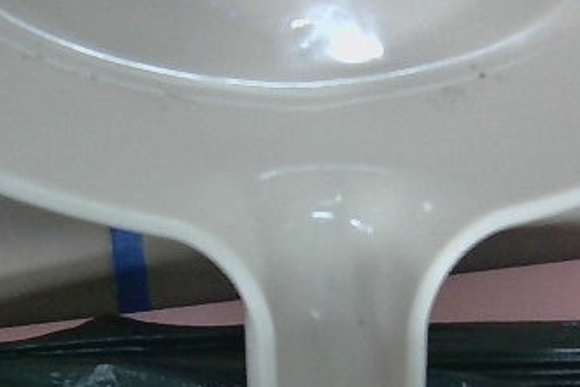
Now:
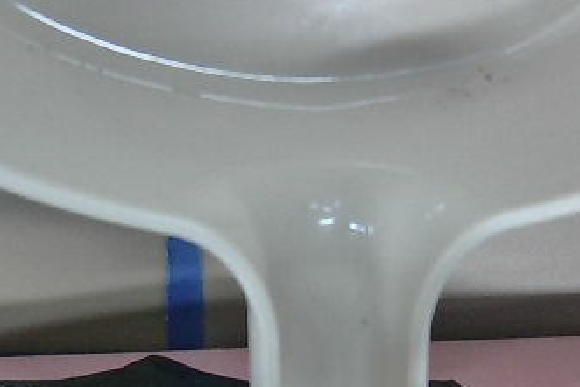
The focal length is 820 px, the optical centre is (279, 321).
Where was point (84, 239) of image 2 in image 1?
[37, 217]
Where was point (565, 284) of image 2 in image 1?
hidden
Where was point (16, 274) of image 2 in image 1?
out of view
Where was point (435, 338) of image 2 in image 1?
hidden
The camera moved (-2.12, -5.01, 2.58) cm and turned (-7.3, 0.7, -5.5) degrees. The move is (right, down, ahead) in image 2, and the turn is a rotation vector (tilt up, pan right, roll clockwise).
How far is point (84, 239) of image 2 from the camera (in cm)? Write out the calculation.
Same point in image 1: (37, 217)
Lens distortion: small
With the camera's turn undone = (37, 217) rotated by (7.3, -0.7, 5.5) degrees = (36, 84)
Parallax in y = 84 − 239 = -155 px
Pixels from centre = 84 − 321 = -237 px
Depth = (focal length × move down − pixels from centre × move ahead) / parallax = (820 × (-5.01) − (-237) × 2.58) / (-155) = (-4108.2 − (-611.46)) / (-155) = -3496.74 / (-155) = 22.6 cm
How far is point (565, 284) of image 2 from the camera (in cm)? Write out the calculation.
Same point in image 1: hidden, so can't triangulate
Depth ≈ 24.6 cm
